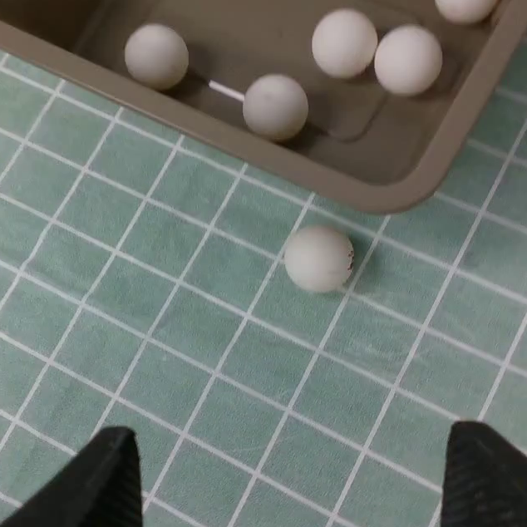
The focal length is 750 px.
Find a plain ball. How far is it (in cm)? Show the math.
Location: (157, 51)
Edge pixels: (127, 41), (186, 71)
Size in the image = sqrt((186 - 127)^2 + (71 - 41)^2) = 66 px
Real size: about 4.0 cm
Depth = focal length * real size / size in the image = 750 * 4.0 / 66 = 45.5 cm
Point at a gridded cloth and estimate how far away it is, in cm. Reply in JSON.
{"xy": [2, 282], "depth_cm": 47.5}
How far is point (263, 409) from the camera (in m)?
0.43
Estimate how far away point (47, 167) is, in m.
0.49
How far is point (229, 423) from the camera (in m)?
0.43
